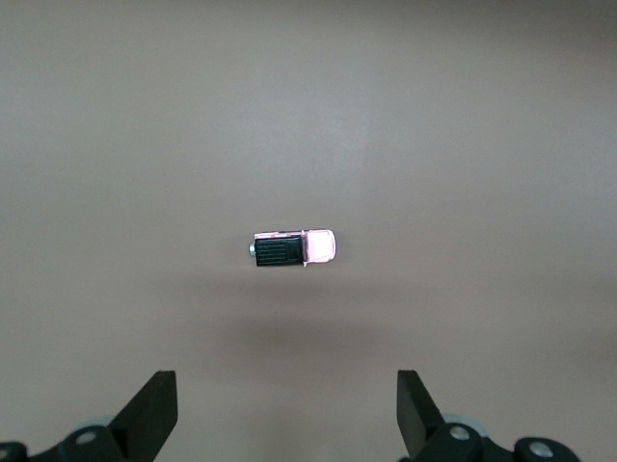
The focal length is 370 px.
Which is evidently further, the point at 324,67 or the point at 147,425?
the point at 324,67

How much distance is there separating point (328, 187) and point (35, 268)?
502 mm

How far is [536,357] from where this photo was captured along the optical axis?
0.631 m

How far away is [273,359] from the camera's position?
0.631m

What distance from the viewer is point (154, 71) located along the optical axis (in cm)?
57.8

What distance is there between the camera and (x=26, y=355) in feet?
2.065

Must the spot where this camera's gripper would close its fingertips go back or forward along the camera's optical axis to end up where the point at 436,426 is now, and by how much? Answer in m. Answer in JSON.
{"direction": "back", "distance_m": 0.052}

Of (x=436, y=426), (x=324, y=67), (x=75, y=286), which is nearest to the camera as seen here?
(x=436, y=426)

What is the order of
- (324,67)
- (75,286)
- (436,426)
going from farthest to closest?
(75,286)
(324,67)
(436,426)

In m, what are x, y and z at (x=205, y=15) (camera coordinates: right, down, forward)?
(-0.162, -0.337, 0.569)

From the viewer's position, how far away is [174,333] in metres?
0.625

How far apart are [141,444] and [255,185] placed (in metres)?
0.502

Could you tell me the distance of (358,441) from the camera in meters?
0.647

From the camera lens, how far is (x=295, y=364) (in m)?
0.632

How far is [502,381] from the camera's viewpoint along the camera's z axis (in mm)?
635

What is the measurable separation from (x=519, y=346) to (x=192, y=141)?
63.8 centimetres

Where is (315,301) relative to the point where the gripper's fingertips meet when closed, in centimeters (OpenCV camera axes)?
(1.7, 4.8, 45.6)

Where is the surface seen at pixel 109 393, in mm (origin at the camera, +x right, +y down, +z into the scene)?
(-348, 272, 637)

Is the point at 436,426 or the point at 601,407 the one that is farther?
the point at 601,407

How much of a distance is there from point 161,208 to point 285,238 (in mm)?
211

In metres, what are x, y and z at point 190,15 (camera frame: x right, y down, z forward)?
(-0.186, -0.338, 0.569)

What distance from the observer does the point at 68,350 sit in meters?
0.629

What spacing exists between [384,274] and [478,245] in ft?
0.530

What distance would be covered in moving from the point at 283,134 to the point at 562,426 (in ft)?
2.265

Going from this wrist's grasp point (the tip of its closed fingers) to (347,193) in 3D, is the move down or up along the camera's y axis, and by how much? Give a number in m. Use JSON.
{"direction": "up", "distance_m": 0.128}

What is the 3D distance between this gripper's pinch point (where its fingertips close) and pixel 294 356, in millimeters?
488

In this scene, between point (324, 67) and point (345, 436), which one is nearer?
point (324, 67)
